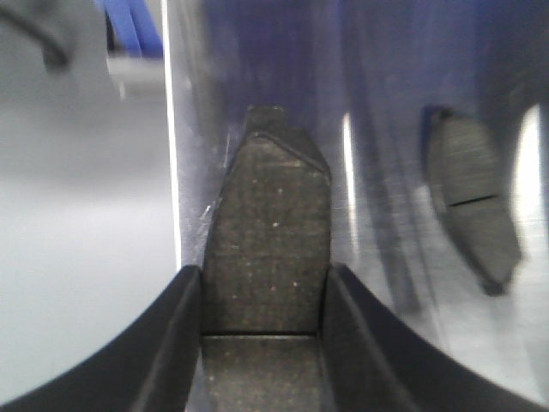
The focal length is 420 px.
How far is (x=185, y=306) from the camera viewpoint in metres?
0.094

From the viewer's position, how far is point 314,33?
295 mm

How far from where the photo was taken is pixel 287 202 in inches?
4.34

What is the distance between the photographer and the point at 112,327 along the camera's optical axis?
3.318 ft

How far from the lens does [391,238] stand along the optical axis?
0.845 ft

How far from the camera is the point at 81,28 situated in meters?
1.231

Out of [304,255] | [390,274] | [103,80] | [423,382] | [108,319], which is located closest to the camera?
[423,382]

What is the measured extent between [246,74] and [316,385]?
8.63 inches

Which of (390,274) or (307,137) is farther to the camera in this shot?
(390,274)

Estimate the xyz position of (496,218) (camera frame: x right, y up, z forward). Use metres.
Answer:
(0.134, -0.018, 0.250)

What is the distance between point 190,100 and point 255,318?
0.201 meters

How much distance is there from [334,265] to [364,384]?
0.128 feet

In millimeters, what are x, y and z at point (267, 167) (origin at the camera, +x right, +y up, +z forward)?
(0, 5, 110)

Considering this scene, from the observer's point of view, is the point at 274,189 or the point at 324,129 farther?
the point at 324,129

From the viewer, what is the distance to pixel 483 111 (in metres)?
0.278

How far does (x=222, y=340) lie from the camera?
110 millimetres

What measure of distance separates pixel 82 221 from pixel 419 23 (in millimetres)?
1020

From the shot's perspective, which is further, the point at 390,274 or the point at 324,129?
the point at 324,129

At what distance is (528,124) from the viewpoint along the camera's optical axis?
0.276m

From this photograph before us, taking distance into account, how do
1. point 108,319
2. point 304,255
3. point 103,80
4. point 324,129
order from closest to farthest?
point 304,255, point 324,129, point 108,319, point 103,80

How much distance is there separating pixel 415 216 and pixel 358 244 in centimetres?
3.9

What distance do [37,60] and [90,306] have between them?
0.710 m

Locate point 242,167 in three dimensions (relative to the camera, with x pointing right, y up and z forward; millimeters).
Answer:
(-6, 5, 111)
